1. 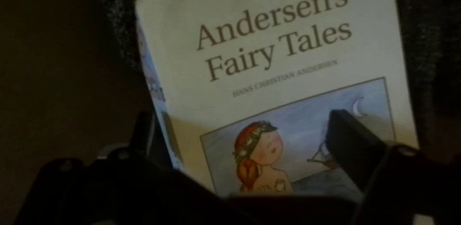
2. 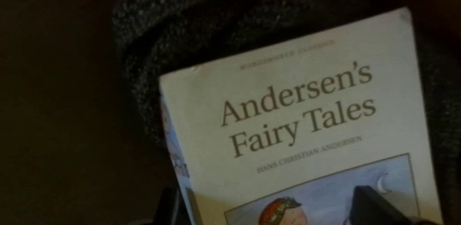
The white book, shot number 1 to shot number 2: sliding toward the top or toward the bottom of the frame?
toward the bottom
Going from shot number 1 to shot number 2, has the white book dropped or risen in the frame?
dropped
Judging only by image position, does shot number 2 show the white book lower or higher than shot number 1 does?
lower
